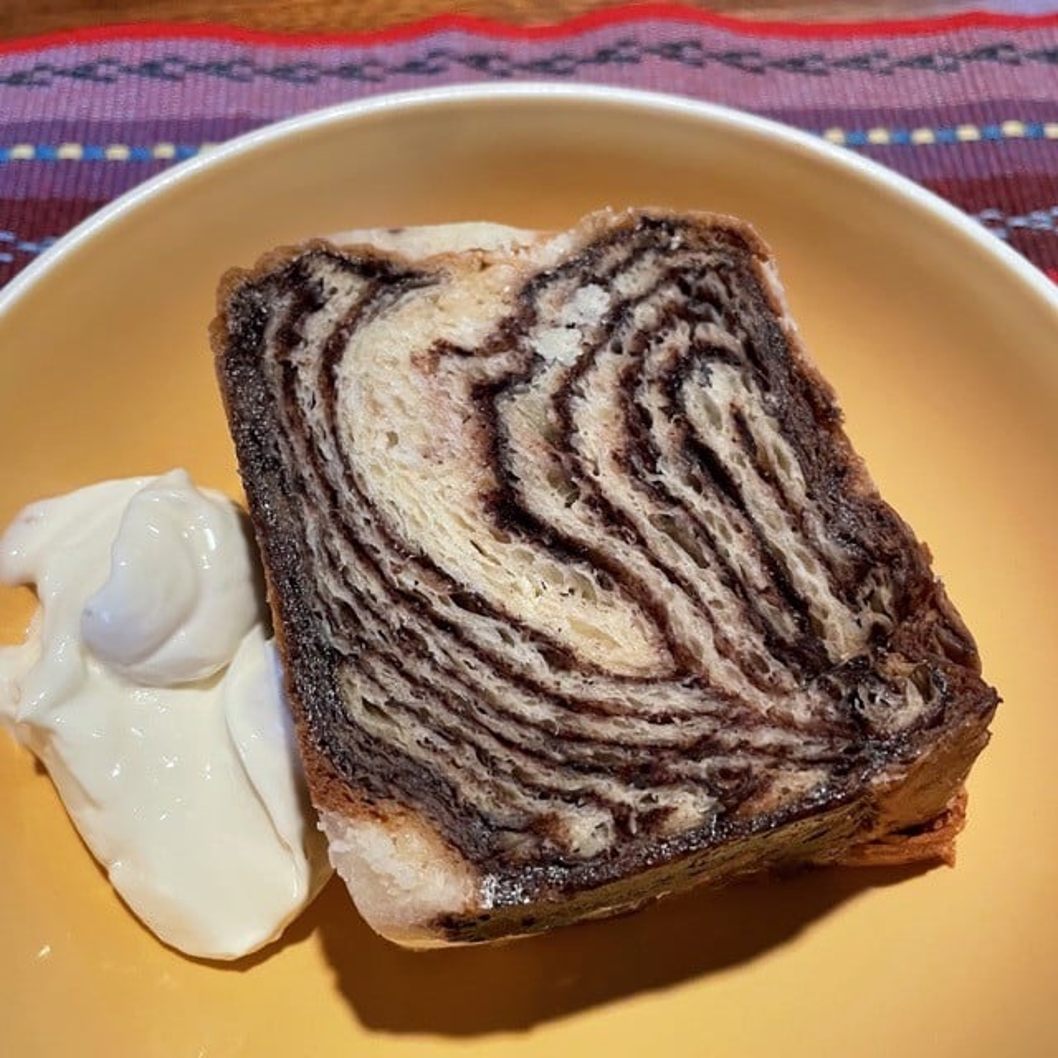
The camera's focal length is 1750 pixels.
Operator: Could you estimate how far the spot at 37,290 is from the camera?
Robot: I'd estimate 27.6 centimeters.
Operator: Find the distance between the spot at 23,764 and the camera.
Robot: The spot at 23,764 sits about 26.3 centimeters away.
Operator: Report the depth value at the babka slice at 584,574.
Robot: Approximately 24.9 centimeters.
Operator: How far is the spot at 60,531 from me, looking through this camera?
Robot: 27.4 centimeters or so.
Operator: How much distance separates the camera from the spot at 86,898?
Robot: It's 25.7 centimeters away.
